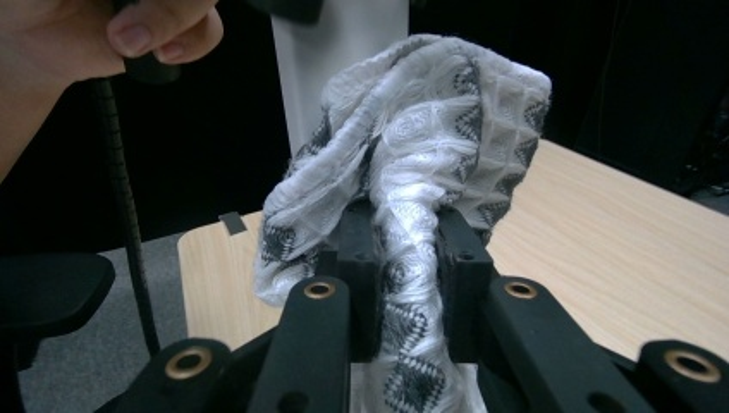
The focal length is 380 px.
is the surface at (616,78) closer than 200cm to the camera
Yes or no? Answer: yes
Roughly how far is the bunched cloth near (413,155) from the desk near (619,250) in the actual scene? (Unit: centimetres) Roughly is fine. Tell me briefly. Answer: Roughly 41cm.
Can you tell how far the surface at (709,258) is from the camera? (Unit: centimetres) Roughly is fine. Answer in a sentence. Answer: I'd say 38cm.
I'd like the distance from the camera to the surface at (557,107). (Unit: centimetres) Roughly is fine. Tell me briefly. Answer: Around 171cm.
